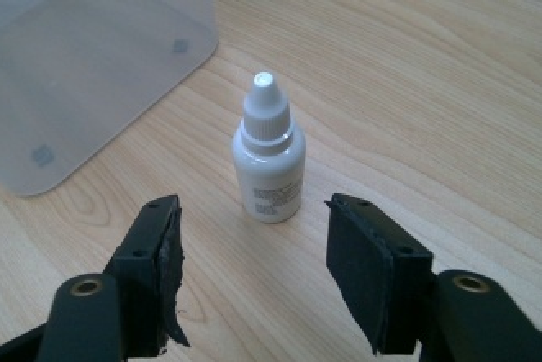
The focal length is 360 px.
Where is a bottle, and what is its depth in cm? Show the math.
Position in the image: (269, 154)
Edges: (231, 148), (305, 148)
Span in pixels = 305 - 231 = 74 px
Physical span ≈ 2.9 cm
Distance = focal length × physical span / span in pixels = 360 × 2.9 / 74 = 14.1 cm
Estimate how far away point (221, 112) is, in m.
0.218
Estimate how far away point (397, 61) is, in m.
0.218
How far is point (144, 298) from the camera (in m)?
0.071
